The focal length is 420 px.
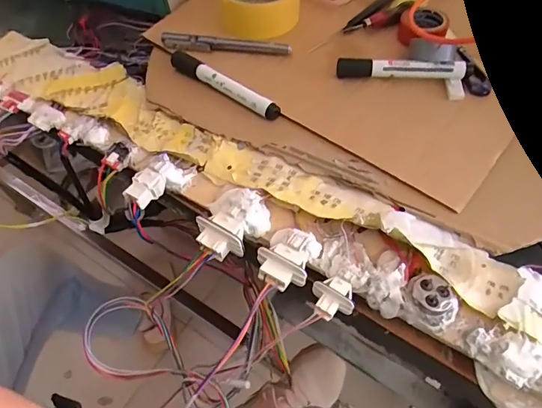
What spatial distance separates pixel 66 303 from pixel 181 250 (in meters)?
0.55

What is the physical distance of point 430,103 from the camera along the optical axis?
1.345ft

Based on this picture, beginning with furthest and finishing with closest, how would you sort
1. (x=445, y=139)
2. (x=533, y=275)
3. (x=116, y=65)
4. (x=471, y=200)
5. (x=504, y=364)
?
(x=116, y=65) → (x=445, y=139) → (x=471, y=200) → (x=533, y=275) → (x=504, y=364)

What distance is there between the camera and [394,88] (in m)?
0.42

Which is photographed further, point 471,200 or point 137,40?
point 137,40

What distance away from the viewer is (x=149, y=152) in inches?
15.49

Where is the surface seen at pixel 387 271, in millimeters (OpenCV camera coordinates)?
(86, 49, 312)

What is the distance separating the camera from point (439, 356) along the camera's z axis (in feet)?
1.03

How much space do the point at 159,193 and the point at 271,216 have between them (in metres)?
0.10

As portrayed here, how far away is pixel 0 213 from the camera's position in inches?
64.14

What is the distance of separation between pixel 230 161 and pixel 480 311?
0.23m

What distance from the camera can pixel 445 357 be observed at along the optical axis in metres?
0.31

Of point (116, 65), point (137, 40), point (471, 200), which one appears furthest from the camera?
point (137, 40)

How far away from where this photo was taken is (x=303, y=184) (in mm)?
365

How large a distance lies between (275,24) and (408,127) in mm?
194

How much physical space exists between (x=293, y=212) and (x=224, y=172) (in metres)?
0.07

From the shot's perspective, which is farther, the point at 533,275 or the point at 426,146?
the point at 426,146

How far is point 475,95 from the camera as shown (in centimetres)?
41.7

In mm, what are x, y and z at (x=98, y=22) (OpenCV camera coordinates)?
(-215, -226, 527)

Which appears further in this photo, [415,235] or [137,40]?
[137,40]

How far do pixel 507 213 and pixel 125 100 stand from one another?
0.37m

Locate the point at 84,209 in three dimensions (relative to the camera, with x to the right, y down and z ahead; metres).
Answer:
(-0.223, 0.007, 0.504)

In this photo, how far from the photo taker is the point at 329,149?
0.38 metres
